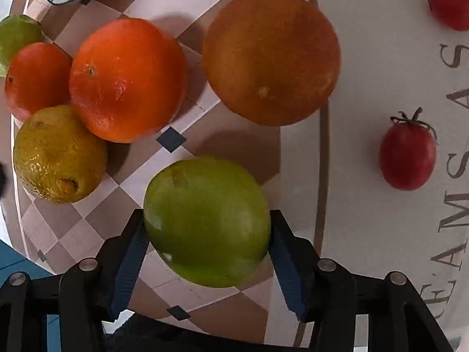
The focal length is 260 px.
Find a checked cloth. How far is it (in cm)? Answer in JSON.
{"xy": [146, 5], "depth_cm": 14.8}
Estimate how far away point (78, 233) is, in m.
0.185
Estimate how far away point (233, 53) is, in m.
0.080
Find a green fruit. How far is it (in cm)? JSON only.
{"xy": [207, 220], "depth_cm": 8.6}
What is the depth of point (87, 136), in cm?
12.7
